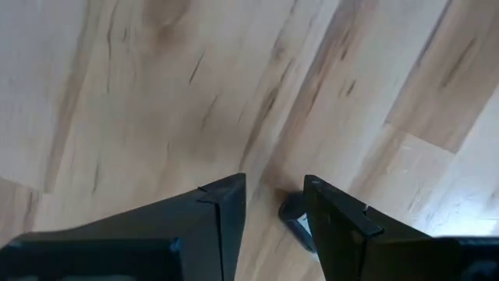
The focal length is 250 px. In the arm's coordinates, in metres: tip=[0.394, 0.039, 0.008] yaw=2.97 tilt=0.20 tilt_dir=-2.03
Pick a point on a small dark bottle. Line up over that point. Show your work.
Small dark bottle: at (295, 215)
Spot straight below the gripper: (274, 173)
Gap right in the image ≈ 0.010 m
Gap up in the image ≈ -0.019 m
Image right, in the arm's axes = (cos(yaw), sin(yaw)) = (cos(2.97), sin(2.97)) = (-0.985, 0.171)
Image up, in the arm's axes = (-sin(yaw), cos(yaw)) = (-0.171, -0.985)
Move = gap right × image right + gap up × image up = 0.010 × (-0.985, 0.171) + (-0.019) × (-0.171, -0.985) = (-0.007, 0.020) m
Target = tip + move = (0.394, 0.039) + (-0.007, 0.020) = (0.387, 0.059) m
Length of the move = √((-0.007)² + 0.020²) = 0.021 m
Lined up before the move (within 0.02 m)? 0.021 ≥ 0.02, so no
